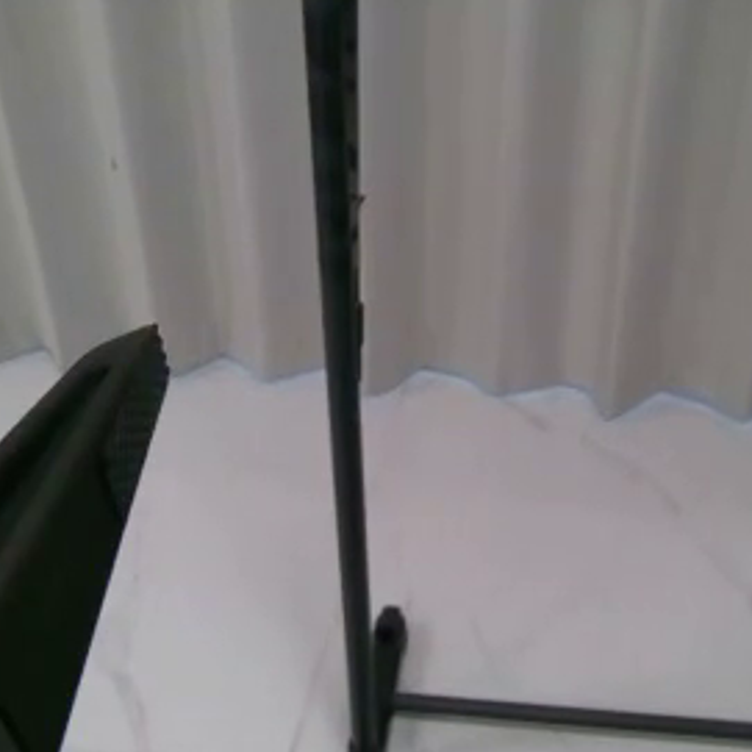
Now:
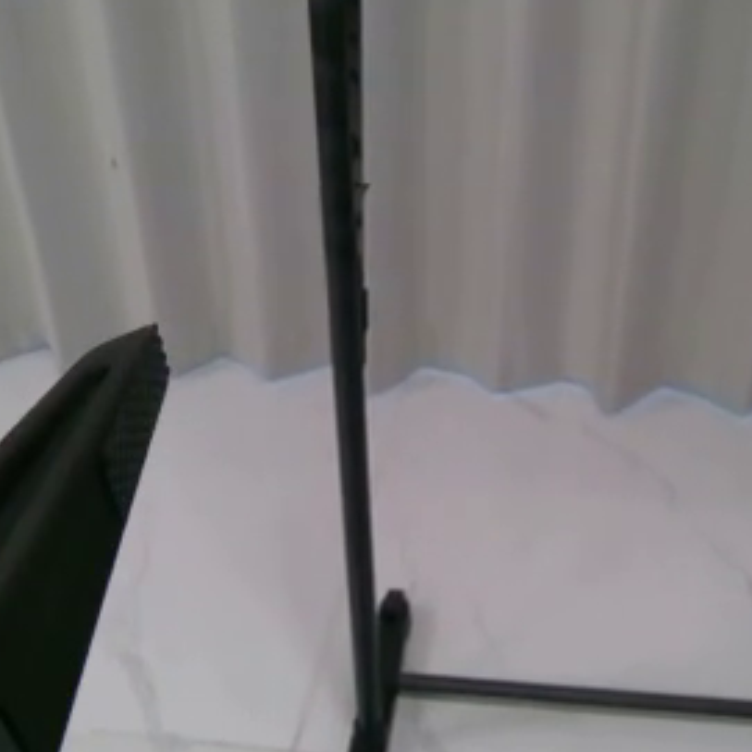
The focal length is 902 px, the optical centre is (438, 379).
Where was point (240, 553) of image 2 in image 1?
[234, 566]
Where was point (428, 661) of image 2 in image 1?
[424, 681]
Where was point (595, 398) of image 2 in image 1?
[594, 403]
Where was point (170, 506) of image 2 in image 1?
[164, 517]
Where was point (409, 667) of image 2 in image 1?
[404, 686]
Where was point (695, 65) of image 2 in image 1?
[699, 71]
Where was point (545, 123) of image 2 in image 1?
[546, 129]
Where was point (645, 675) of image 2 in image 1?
[645, 694]
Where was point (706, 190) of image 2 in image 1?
[709, 197]
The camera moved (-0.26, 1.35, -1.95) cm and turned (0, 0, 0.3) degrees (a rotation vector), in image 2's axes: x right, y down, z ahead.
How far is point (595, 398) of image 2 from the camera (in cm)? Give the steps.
Match in image 1: (594, 403)
Lens distortion: small
Corrected for the turn = (594, 403) rotated by (0, 0, -0.3) degrees = (594, 402)
Parallax in y = 402 - 398 = 4 px, too small to triangulate
Depth by eye ≈ 153.2 cm
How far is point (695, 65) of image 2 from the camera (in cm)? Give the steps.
Match in image 1: (699, 71)
Lens distortion: small
Corrected for the turn = (699, 71) rotated by (0, 0, -0.3) degrees = (697, 70)
Parallax in y = 70 - 65 = 5 px, too small to triangulate
Depth by eye ≈ 129.3 cm
